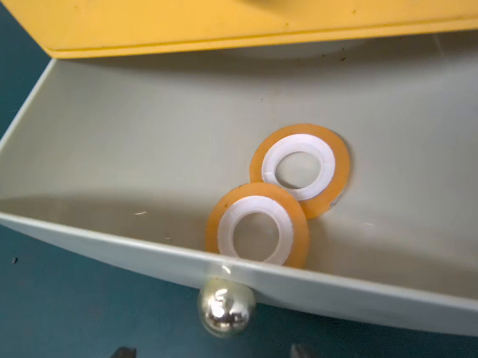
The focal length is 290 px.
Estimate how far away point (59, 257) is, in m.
0.213
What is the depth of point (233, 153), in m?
0.185
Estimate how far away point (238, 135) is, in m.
0.187
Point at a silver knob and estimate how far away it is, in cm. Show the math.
Pixel: (226, 309)
Edges: (198, 297), (250, 319)
Size in pixels = √((250 − 198)² + (319 − 297)²) = 56 px
Actual size ≈ 2.1 cm
Depth = focal length × actual size ÷ size in pixels = 290 × 2.1 ÷ 56 = 10.9 cm
